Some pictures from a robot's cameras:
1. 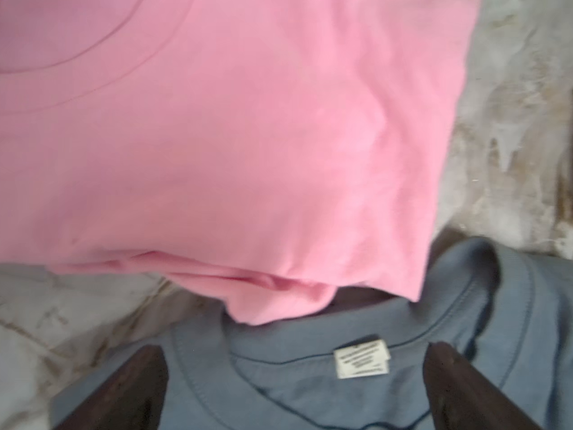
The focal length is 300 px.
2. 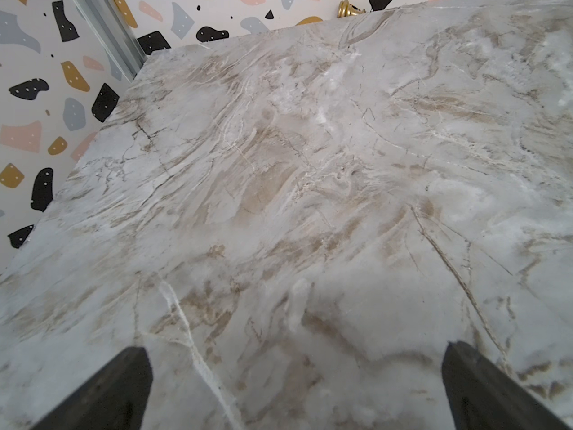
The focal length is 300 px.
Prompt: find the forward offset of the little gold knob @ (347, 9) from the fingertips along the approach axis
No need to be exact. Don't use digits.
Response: Fifteen inches.

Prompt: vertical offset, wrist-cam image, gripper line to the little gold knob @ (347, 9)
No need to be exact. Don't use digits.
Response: Up by four inches.

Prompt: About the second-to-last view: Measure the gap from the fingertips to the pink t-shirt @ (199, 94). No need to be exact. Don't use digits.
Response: Four inches.

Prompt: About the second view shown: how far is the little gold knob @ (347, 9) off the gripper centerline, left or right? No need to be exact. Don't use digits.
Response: Right by three inches.

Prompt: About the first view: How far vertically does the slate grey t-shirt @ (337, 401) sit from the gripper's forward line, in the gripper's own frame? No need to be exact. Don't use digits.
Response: Down by three inches.

